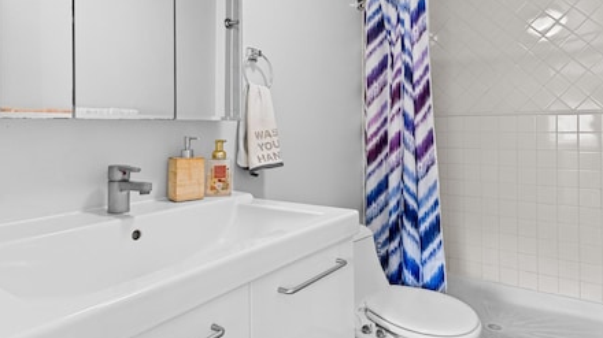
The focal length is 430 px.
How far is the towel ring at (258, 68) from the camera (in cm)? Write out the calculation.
Endpoints: (248, 47), (270, 88)
Real size ≈ 17.8 cm
Size in pixels = √((270 - 248)² + (88 - 47)²) = 47 px
Depth = focal length × real size / size in pixels = 430 × 17.8 / 47 = 162.9 cm
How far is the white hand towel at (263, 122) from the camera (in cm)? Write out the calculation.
Endpoints: (260, 83), (260, 170)
Real size ≈ 31.4 cm
Size in pixels = 170 - 83 = 87 px
Depth = focal length × real size / size in pixels = 430 × 31.4 / 87 = 155.2 cm
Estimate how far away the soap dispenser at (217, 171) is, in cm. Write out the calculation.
Endpoints: (218, 139), (218, 196)
Real size ≈ 19.0 cm
Size in pixels = 196 - 139 = 57 px
Depth = focal length × real size / size in pixels = 430 × 19.0 / 57 = 143.3 cm
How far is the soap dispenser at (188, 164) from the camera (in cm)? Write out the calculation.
Endpoints: (187, 135), (187, 201)
Real size ≈ 20.4 cm
Size in pixels = 201 - 135 = 66 px
Depth = focal length × real size / size in pixels = 430 × 20.4 / 66 = 132.9 cm
